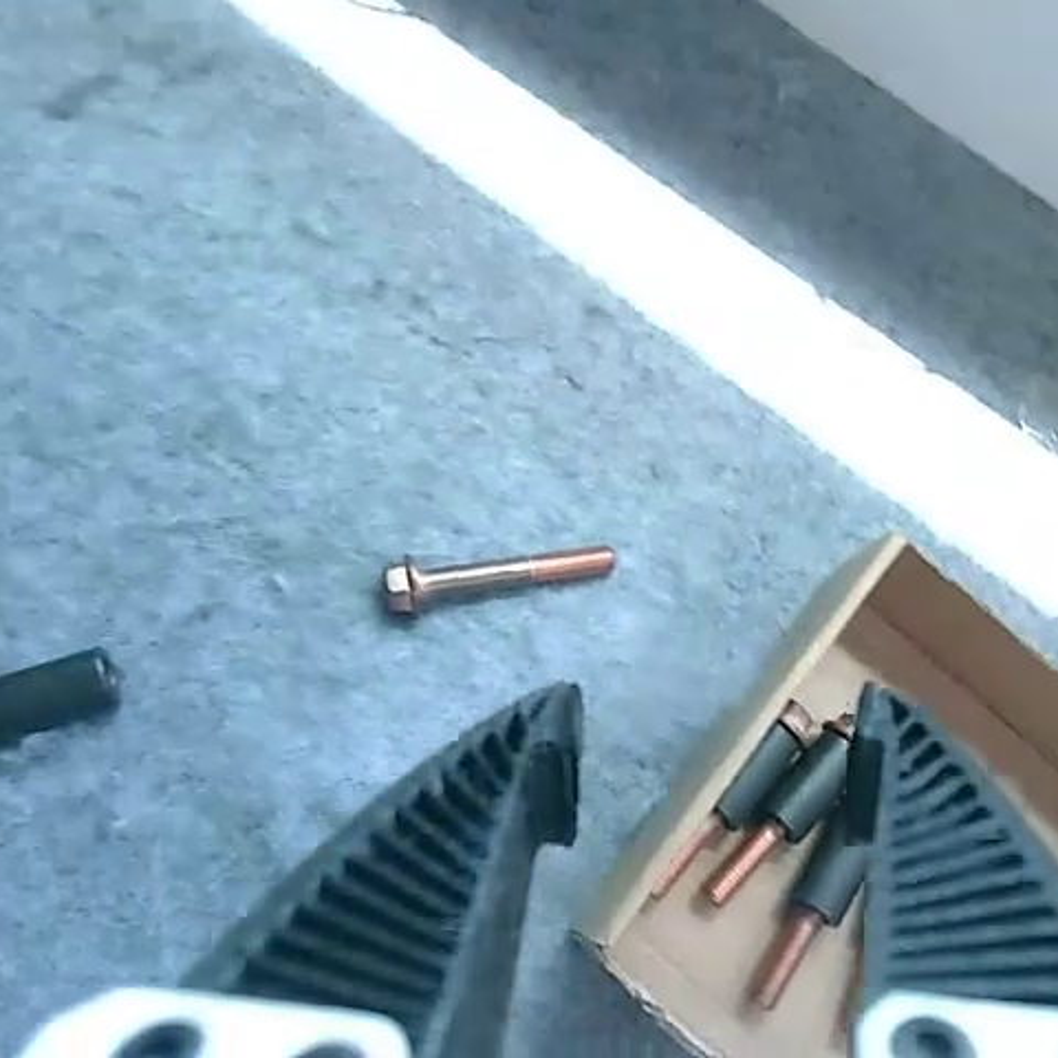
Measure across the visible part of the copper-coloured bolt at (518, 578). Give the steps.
True size ≈ 7.4 cm
Endpoints: (383, 588), (610, 572)
Size in pixels = sqrt((610 - 383)^2 + (588 - 572)^2) = 228 px
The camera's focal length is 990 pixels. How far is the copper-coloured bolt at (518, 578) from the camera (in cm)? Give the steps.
Distance = focal length * true size / size in pixels = 990 * 7.4 / 228 = 32.1 cm
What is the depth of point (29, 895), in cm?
26.9
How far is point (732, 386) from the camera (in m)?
0.373
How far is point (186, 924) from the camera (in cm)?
27.6
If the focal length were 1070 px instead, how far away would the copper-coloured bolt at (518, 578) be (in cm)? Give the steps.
Distance = focal length * true size / size in pixels = 1070 * 7.4 / 228 = 34.7 cm
